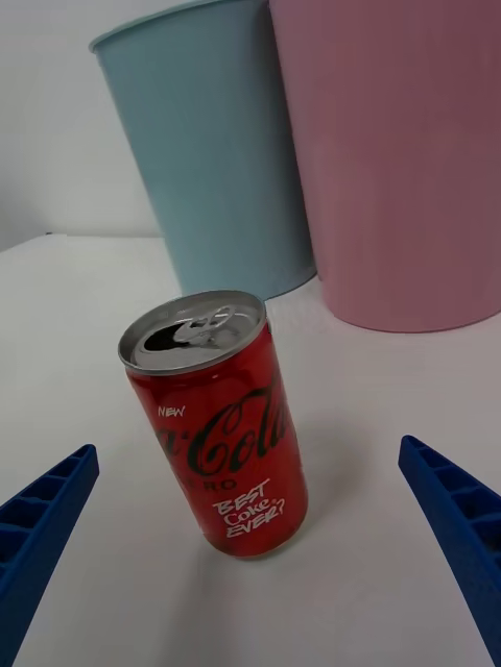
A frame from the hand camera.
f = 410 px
1. How long would the can at (217, 420) be if I held it up to a ruler? Answer in a sentence.
My estimate is 110 mm.
2. For a 64 mm opening, is the can at (217, 420) narrow enough? Answer yes or no.
yes
